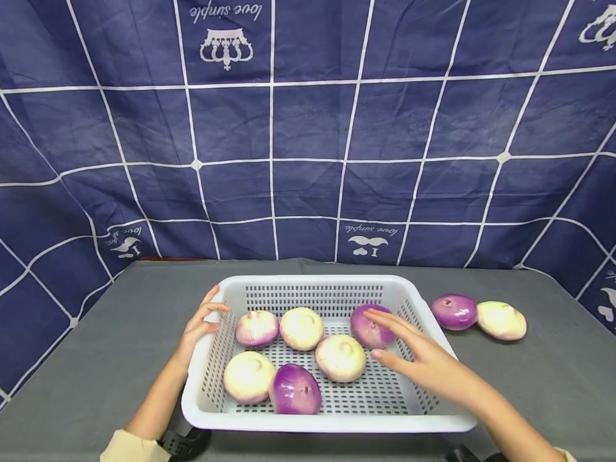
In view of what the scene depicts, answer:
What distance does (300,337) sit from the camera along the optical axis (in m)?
0.483

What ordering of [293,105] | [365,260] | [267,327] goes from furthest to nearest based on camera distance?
[365,260] > [293,105] > [267,327]

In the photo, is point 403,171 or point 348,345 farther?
point 403,171

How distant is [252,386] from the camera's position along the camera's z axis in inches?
15.93

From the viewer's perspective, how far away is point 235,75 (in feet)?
1.672

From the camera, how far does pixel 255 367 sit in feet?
1.368

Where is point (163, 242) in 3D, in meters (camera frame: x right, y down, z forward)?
(-0.361, 0.031, 0.706)

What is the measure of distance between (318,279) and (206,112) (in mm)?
408

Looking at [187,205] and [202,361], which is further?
[187,205]

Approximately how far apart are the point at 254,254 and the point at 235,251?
48mm

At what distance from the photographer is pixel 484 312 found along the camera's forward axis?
550 mm

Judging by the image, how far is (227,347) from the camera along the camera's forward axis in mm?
472

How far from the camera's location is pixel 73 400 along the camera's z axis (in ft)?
1.367

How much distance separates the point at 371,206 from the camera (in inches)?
25.97

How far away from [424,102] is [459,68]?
0.075 m

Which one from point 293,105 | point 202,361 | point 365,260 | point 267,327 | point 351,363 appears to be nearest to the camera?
point 202,361

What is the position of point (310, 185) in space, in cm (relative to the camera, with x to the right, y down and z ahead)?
(0.3, -11.0, 64.0)

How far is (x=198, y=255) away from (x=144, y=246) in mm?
141

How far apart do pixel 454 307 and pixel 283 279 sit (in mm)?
309

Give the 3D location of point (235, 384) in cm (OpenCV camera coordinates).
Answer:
(-10.2, 24.0, 40.7)

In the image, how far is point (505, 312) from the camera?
0.540 m

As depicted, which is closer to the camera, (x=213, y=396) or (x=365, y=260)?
(x=213, y=396)

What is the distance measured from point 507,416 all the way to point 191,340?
1.217ft
